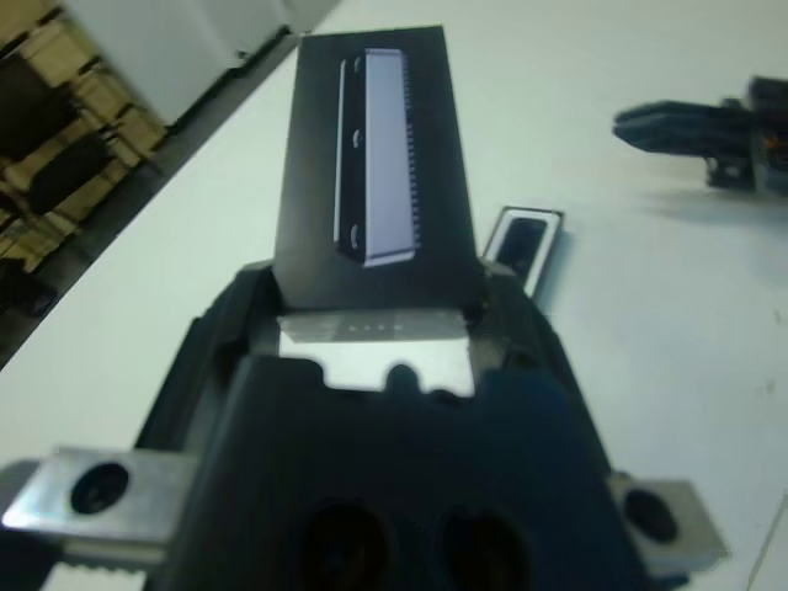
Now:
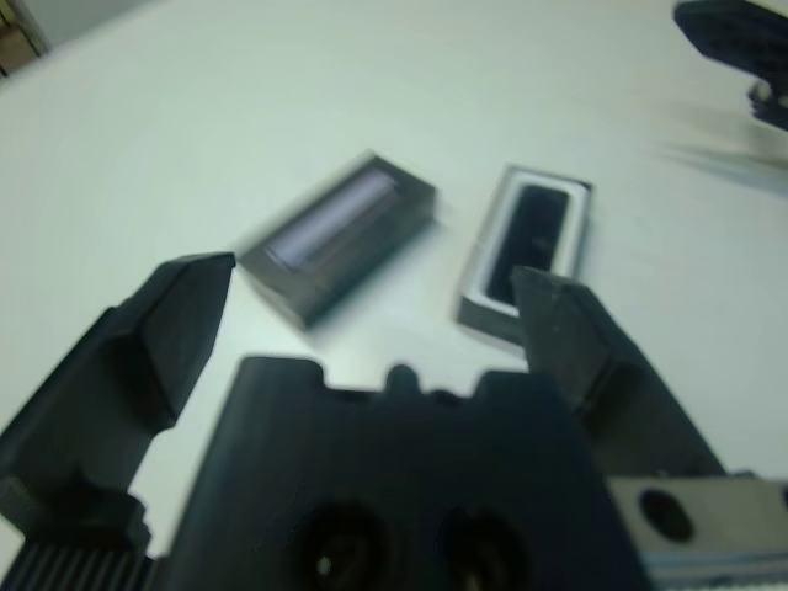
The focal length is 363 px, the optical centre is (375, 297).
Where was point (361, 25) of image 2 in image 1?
hidden
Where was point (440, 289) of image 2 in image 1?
hidden
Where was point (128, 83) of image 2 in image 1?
[248, 174]
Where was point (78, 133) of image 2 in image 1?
[226, 220]
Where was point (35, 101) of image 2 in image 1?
[191, 197]
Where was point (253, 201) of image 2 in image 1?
hidden
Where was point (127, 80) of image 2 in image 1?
[247, 172]
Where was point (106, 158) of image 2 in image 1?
[248, 236]
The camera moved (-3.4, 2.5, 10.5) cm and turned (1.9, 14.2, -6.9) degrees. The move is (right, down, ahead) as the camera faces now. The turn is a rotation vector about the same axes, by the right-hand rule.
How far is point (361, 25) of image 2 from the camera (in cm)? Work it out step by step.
In image 1: hidden, so can't triangulate
Depth by eye: about 38.6 cm
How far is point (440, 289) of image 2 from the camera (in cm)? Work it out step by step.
In image 1: hidden, so can't triangulate
Depth by eye: about 20.0 cm
